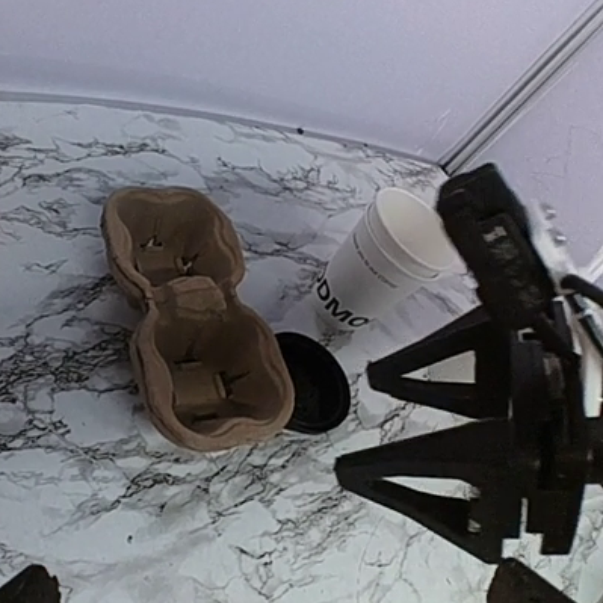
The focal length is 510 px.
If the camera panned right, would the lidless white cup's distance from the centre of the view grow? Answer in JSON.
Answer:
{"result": "no"}
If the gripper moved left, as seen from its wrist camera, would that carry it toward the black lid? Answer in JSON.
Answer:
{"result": "no"}
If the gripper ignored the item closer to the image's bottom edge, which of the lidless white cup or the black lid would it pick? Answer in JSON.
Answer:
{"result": "the lidless white cup"}
